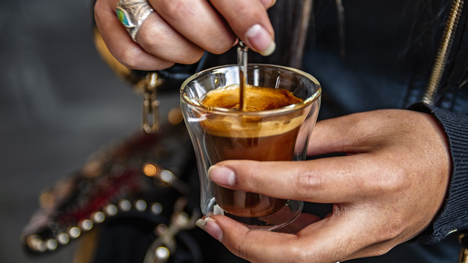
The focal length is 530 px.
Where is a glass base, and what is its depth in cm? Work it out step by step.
Location: (263, 220)
Edge pixels: (207, 215), (297, 215)
Size in the image = 297 − 207 = 90 px
Physical size ≈ 4.4 cm
Depth = focal length × physical size ÷ size in the image = 530 × 4.4 ÷ 90 = 25.9 cm
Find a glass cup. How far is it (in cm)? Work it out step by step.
Location: (249, 137)
Edge pixels: (243, 223), (255, 64)
Size in the image = √((255 − 243)² + (223 − 64)²) = 159 px
Physical size ≈ 7.4 cm
Depth = focal length × physical size ÷ size in the image = 530 × 7.4 ÷ 159 = 24.7 cm
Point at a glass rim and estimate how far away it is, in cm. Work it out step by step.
Location: (253, 113)
Edge pixels: (181, 93), (320, 92)
Size in the image = √((320 − 181)² + (93 − 92)²) = 139 px
Physical size ≈ 6.0 cm
Depth = focal length × physical size ÷ size in the image = 530 × 6.0 ÷ 139 = 22.9 cm
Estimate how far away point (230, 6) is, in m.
0.211
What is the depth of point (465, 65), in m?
0.288
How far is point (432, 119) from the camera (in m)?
0.253
